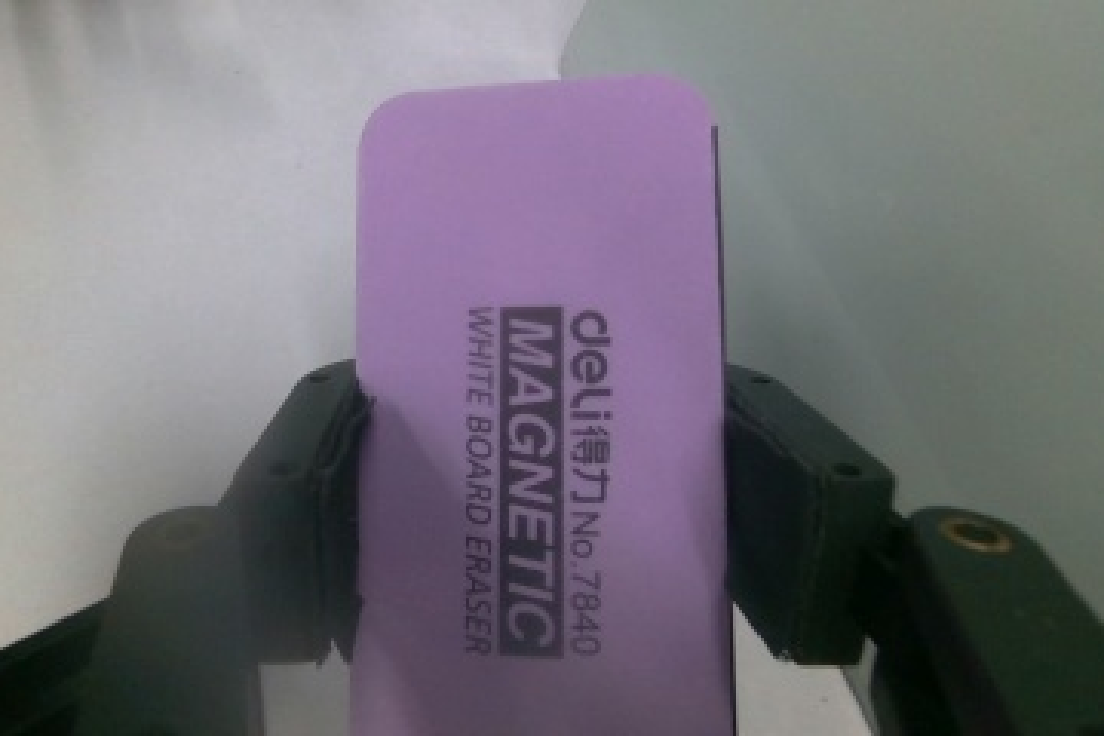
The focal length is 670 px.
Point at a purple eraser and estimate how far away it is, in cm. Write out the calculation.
Position in the image: (547, 621)
Opposite edges: (375, 406), (722, 406)
Span in the image = 722 - 375 = 347 px
Real span ≈ 4.5 cm
Distance from the camera = focal length · real span / span in the image = 670 · 4.5 / 347 = 8.7 cm
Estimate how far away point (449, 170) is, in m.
0.09
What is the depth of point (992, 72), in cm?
10.4
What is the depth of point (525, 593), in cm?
8.6
